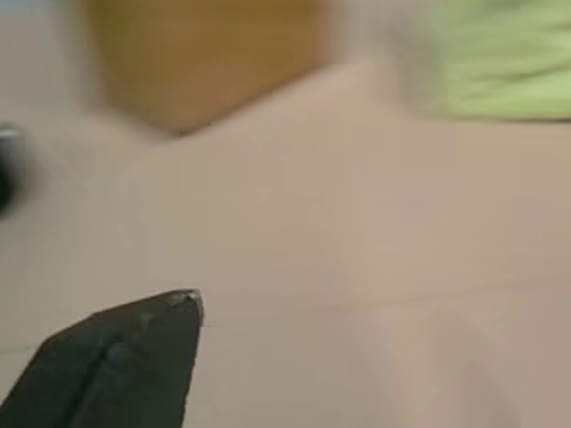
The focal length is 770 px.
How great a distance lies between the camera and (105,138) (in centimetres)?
41.0

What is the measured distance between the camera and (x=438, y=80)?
420mm

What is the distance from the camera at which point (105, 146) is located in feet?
1.327

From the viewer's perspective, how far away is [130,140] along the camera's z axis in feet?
1.339

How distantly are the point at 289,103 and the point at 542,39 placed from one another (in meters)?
0.141

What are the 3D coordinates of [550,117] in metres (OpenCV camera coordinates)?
(0.141, -0.052, 0.399)

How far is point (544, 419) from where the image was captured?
22.5cm

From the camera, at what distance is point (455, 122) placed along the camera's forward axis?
40.5cm

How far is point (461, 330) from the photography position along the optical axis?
0.867 feet

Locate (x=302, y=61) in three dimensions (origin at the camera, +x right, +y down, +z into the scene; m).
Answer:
(0.010, -0.081, 0.416)

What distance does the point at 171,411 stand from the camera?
0.090 metres

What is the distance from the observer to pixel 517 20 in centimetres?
39.7

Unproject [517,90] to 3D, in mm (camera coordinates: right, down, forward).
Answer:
(119, -64, 387)
